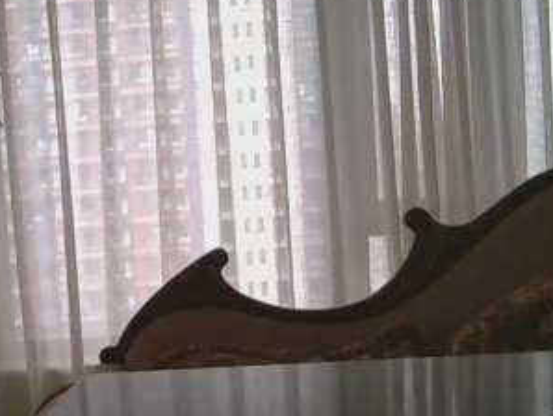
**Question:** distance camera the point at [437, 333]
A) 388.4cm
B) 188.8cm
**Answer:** B)

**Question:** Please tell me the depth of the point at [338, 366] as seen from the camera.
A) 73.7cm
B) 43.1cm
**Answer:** A)

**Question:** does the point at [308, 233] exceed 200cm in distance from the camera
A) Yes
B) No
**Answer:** A)

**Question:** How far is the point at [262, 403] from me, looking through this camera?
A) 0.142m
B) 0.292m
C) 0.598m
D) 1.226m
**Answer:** C)

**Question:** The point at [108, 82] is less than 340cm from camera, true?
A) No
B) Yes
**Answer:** B)

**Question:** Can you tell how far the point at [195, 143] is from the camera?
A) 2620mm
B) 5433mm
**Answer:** A)

